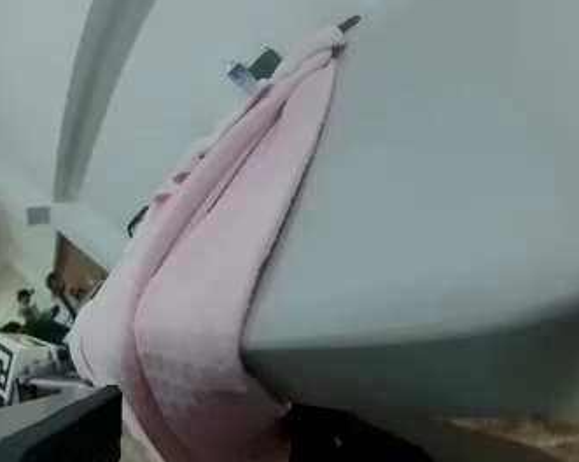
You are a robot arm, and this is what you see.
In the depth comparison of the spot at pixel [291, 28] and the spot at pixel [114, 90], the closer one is the spot at pixel [291, 28].
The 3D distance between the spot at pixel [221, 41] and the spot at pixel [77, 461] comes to 1.114 meters.
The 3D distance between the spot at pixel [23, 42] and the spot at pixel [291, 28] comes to 1.221 meters.
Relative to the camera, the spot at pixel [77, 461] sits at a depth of 0.039 meters.
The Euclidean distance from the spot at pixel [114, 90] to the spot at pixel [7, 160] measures 1.423 meters.
